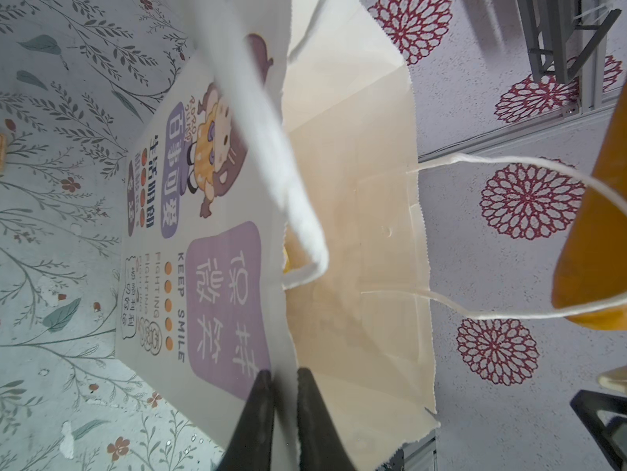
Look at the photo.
**Question:** how far between point (x=71, y=281) and point (x=209, y=370)
Report lengths in cm.
**Answer:** about 22.4 cm

**Question:** What is the true 3D distance from point (x=57, y=380) to point (x=65, y=364)? Report lengths in cm.
**Answer:** about 1.3 cm

**Question:** Point (x=57, y=380) — depth? Report lengths in cm.
**Answer:** about 22.5 cm

**Question:** Point (x=525, y=217) closer than 100 cm to the lens?
**Answer:** yes

